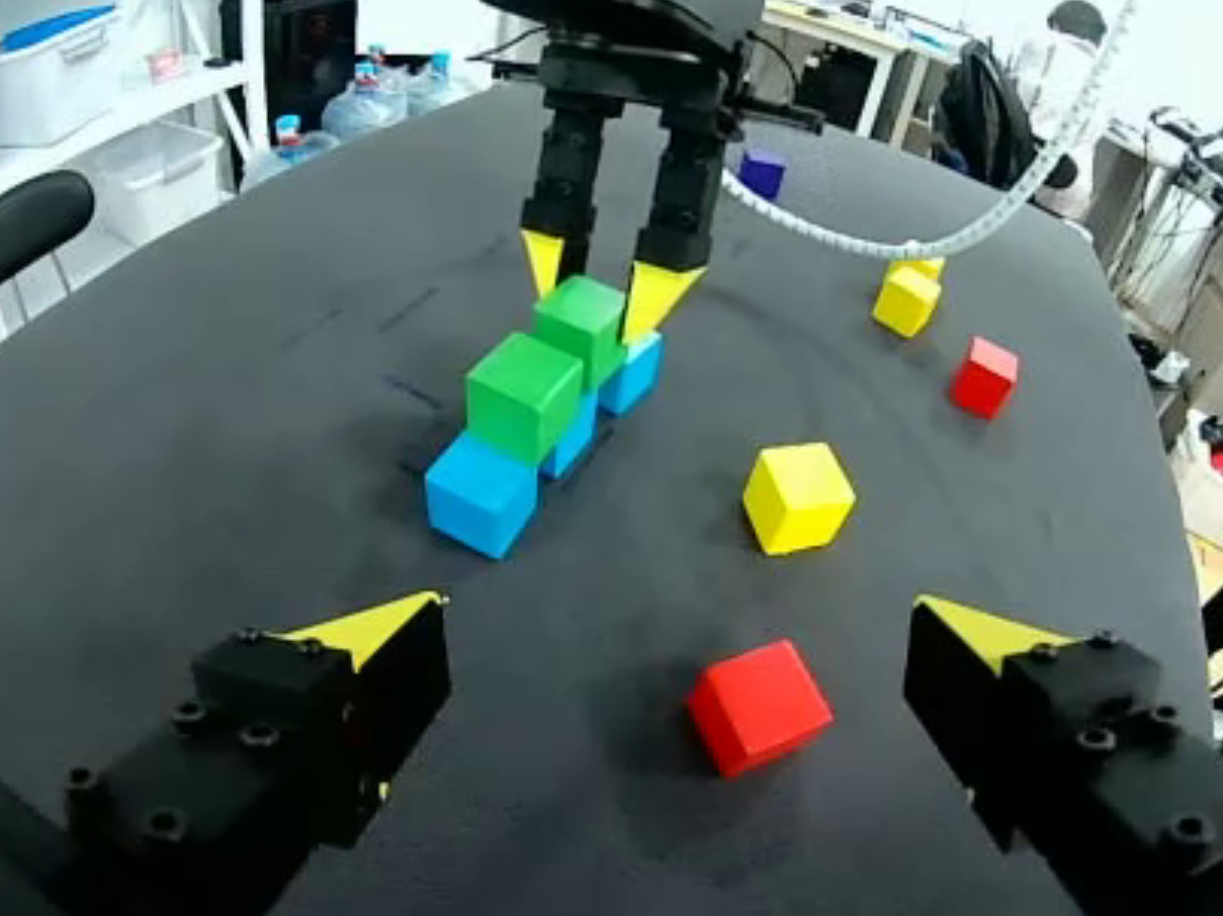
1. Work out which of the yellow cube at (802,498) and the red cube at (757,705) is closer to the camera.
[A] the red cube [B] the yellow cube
[A]
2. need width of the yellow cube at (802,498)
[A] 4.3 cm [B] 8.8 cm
[A]
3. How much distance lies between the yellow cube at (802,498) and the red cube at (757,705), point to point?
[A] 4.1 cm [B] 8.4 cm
[B]
